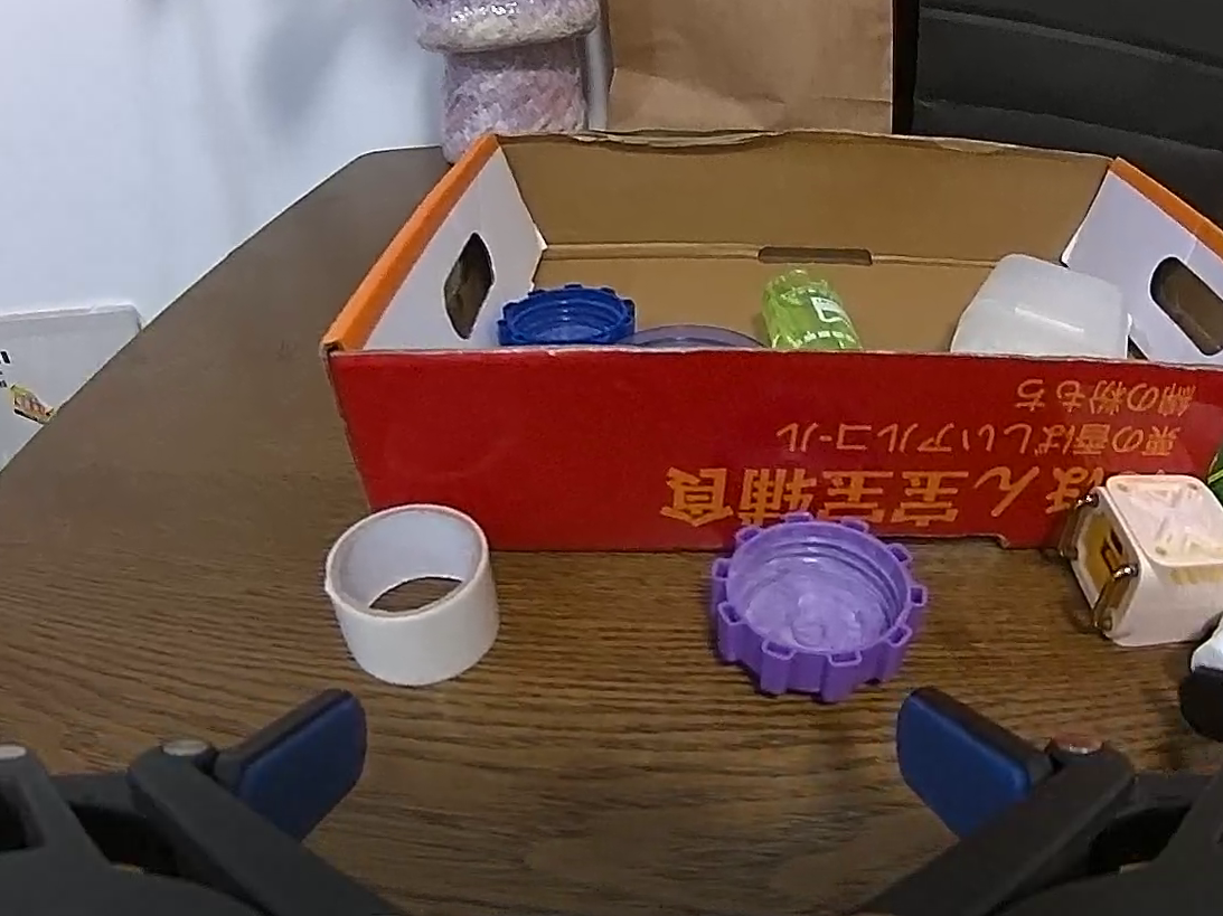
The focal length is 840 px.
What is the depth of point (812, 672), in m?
0.19
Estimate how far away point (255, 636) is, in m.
0.23
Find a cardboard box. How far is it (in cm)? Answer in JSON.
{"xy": [586, 444], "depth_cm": 22.3}
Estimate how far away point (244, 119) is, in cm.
67.9
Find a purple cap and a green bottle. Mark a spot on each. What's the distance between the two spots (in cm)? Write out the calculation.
Purple cap: pixel (817, 605), depth ≈ 20.7 cm
Green bottle: pixel (805, 318), depth ≈ 29.9 cm
Offset in the image plane ≈ 9.4 cm
Depth offset = 29.9 - 20.7 = 9.2 cm
Distance = sqrt(offset in the image plane^2 + depth offset^2) = sqrt(9.4^2 + 9.2^2) = 13.2 cm
